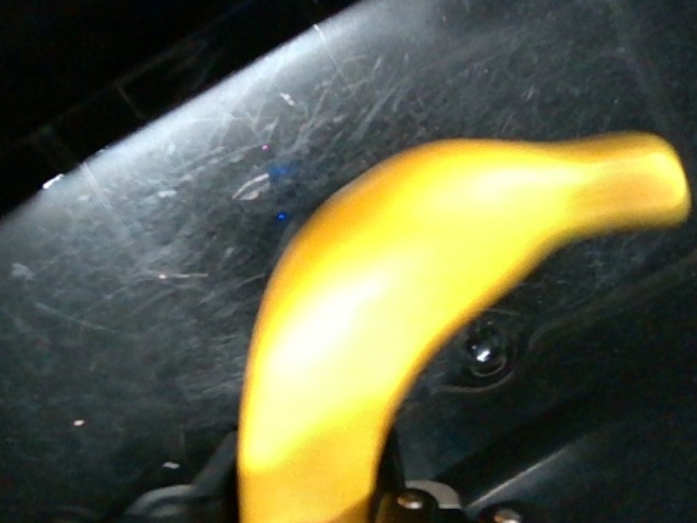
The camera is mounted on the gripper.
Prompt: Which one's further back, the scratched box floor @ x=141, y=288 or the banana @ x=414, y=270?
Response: It would be the scratched box floor.

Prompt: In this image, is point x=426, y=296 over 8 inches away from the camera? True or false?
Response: False.

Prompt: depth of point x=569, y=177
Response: About 12.1 centimetres.

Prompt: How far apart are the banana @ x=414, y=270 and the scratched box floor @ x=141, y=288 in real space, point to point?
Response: 7.5 centimetres or so.

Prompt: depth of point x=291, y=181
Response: Roughly 14.3 centimetres from the viewpoint.

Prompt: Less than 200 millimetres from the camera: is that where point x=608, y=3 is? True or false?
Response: True.

